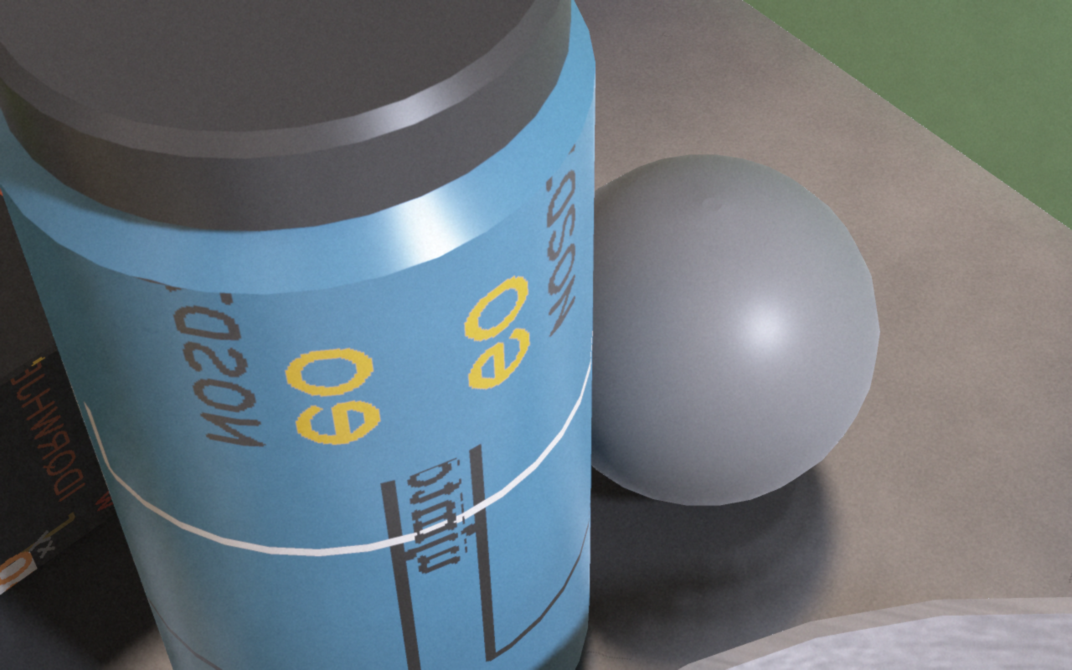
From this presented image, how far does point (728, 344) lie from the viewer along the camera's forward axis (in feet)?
0.93

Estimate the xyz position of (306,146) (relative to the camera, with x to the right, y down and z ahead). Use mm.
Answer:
(-25, -20, 178)

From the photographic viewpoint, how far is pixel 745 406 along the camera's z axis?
288 mm

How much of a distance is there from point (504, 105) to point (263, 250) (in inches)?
1.26

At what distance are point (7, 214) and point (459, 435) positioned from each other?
138mm

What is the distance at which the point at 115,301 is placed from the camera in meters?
0.20

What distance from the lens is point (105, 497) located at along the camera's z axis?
32.7 centimetres

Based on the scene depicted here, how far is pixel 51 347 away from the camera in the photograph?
0.29 meters

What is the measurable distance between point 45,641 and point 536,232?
16.0 cm

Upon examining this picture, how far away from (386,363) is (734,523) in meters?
0.14

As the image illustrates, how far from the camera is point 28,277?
0.30m

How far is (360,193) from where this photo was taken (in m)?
0.18

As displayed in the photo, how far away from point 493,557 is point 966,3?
0.69m

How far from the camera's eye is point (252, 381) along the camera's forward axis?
201 millimetres

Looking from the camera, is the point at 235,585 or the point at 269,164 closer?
the point at 269,164

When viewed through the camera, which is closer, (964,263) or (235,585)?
(235,585)

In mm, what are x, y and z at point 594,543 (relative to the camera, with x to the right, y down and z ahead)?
(11, 41, 326)

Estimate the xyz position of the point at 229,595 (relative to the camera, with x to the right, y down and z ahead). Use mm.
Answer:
(-45, 38, 242)

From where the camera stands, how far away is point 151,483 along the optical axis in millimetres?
228

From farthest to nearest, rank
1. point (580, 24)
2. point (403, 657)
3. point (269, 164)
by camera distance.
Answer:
1. point (403, 657)
2. point (580, 24)
3. point (269, 164)

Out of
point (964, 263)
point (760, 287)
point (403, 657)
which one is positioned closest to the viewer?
point (403, 657)

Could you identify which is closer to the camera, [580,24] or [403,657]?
[580,24]

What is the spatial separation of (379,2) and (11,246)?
145 millimetres
